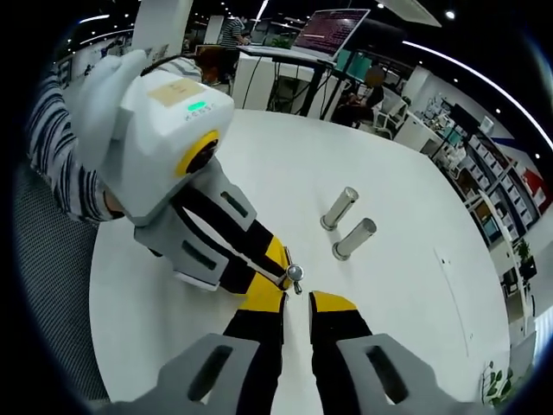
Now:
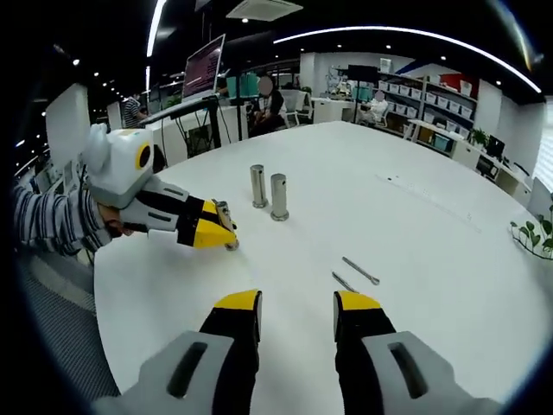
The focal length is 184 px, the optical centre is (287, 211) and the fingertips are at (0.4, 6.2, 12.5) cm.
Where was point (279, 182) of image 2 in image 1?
[365, 228]
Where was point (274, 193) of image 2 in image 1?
[352, 234]
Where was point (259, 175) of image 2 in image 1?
[348, 203]
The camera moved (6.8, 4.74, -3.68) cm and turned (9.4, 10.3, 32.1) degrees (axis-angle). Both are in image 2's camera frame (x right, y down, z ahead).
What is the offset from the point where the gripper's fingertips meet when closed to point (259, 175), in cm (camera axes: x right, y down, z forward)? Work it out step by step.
Same point in image 1: (348, 203)
Lens distortion: small
Without the rotation = (348, 203) rotated by (-9.4, -10.3, -32.1) degrees = (310, 210)
Parallax in x = 310 - 259 = 51 px
Pixels from centre = 310 - 287 = 23 px
Depth = (focal length * move right - pixels from centre * move ahead) / parallax = (184 * 6.8 - 23 * (-3.68)) / 51 = (1251.2 - (-84.64)) / 51 = 1335.84 / 51 = 26.2 cm
Right of the camera: about -4.1 cm
Down from the camera: about -5.2 cm
From the fingertips = (right, down, depth) - fingertips = (-4.1, -5.2, 26.2) - (0.4, 6.2, 12.5) = (-4.5, -11.4, 13.7) cm
If I closed now, would that point be between the fingertips? no
